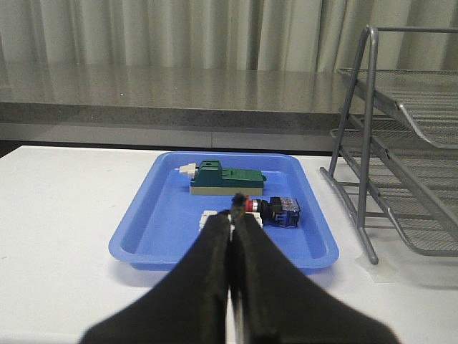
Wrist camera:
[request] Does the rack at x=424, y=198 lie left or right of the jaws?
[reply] Right
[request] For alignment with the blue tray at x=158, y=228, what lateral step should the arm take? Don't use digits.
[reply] Left by three inches
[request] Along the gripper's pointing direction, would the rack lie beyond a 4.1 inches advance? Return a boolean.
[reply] True
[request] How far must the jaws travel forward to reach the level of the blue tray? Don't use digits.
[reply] Twelve inches
